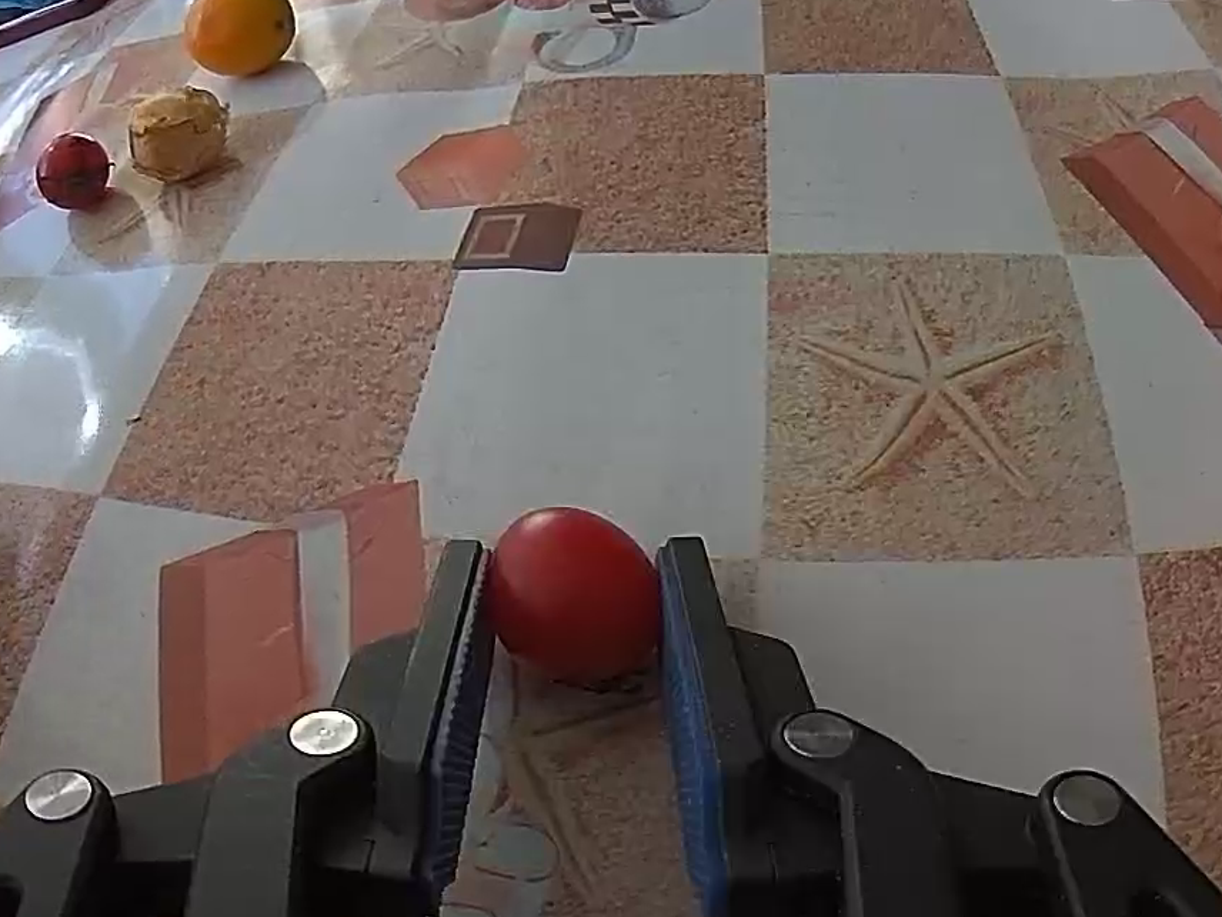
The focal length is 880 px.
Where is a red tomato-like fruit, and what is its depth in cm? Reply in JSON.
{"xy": [570, 579], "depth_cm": 10.7}
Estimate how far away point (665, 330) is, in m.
0.16
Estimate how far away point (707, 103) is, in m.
0.21
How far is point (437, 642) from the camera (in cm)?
9.1
